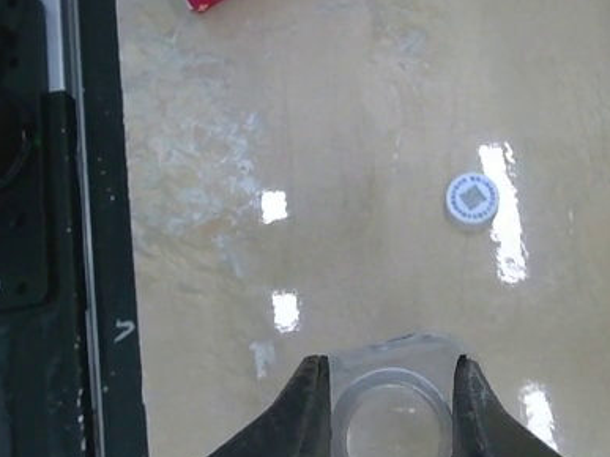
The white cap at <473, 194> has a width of 3cm.
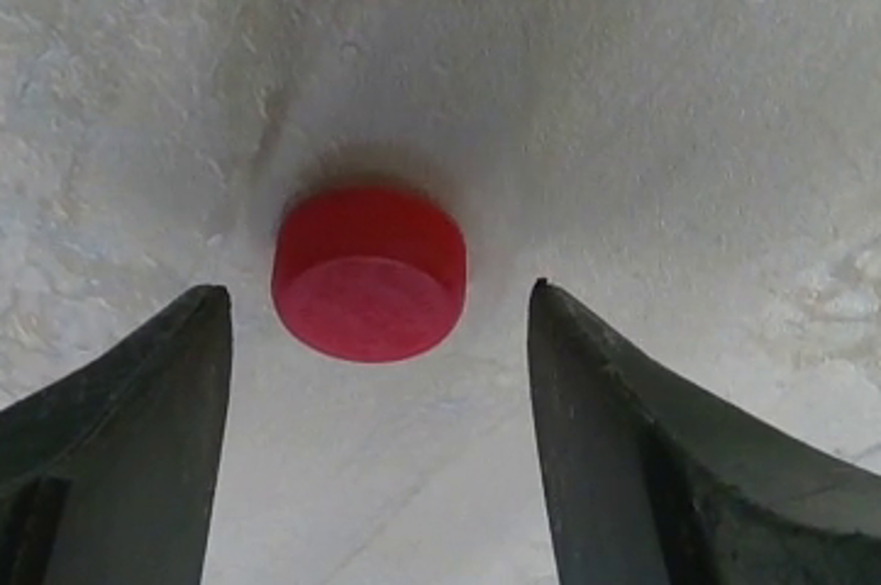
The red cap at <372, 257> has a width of 3cm.
